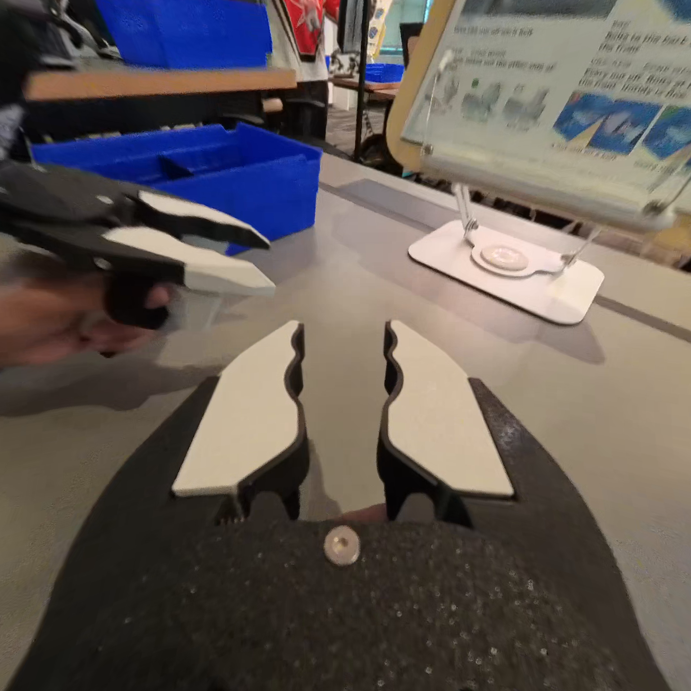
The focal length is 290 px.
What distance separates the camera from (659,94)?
213 mm

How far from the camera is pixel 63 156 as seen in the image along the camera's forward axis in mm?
363

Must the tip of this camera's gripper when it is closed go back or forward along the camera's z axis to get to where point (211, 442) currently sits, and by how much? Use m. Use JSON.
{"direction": "back", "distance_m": 0.072}

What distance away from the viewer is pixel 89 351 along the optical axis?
263 millimetres

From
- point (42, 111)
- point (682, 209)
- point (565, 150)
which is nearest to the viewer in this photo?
point (682, 209)

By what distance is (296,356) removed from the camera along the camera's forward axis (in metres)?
0.101

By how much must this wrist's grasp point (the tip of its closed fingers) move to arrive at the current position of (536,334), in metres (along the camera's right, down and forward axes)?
(0.202, -0.002, 0.163)

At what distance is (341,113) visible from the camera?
4951 millimetres

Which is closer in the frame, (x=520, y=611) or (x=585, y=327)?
(x=520, y=611)

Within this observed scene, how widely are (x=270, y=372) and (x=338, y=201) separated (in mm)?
518

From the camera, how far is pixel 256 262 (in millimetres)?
380

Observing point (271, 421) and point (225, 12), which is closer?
point (271, 421)

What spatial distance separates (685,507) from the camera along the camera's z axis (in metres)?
0.193

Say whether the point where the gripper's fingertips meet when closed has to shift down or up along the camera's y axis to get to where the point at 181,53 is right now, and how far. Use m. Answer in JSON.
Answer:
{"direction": "up", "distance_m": 0.584}

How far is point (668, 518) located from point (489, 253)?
12.47 inches

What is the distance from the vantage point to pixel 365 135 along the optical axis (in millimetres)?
3200

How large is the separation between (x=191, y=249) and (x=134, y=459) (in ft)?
0.469

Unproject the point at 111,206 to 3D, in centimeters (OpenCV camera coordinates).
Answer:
(-13.8, -8.2, 17.1)

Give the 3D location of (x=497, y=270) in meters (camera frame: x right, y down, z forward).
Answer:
(0.197, -0.096, 0.374)

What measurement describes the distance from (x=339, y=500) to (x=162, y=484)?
0.148 meters

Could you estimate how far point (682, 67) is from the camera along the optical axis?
0.206 m

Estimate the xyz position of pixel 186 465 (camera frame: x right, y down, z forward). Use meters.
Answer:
(-0.036, 0.027, 0.066)

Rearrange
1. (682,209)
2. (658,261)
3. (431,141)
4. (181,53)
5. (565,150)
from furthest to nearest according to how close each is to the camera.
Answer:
(658,261)
(181,53)
(431,141)
(565,150)
(682,209)

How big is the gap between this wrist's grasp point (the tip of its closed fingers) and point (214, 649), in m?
0.117

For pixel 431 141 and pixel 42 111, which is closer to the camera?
pixel 431 141

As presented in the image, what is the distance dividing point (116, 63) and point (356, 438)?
3.110ft

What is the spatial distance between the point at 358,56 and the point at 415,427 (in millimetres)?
3597
